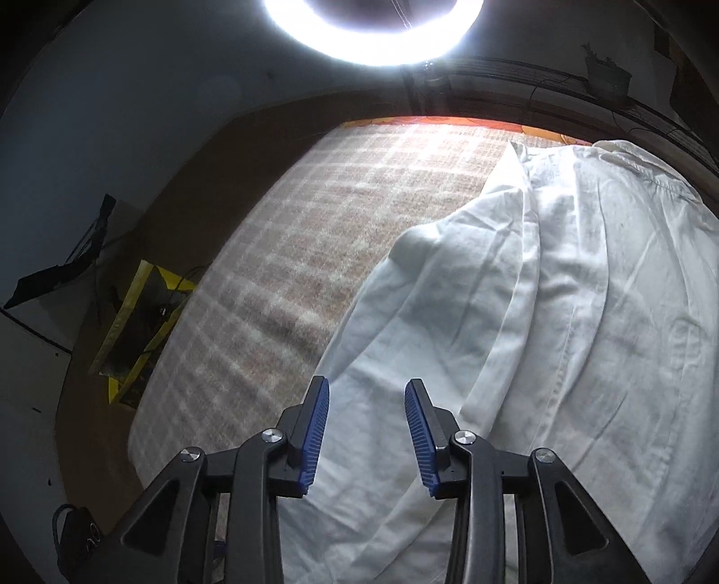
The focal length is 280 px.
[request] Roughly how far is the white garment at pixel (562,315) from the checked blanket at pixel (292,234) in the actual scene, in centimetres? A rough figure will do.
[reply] 28 cm.
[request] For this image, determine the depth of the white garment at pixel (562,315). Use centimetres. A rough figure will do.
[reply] 15 cm.
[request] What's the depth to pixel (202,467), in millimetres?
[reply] 62 mm.
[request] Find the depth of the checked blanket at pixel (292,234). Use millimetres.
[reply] 305 mm.
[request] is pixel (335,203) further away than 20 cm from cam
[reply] Yes.
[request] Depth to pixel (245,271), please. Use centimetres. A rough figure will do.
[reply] 31 cm.
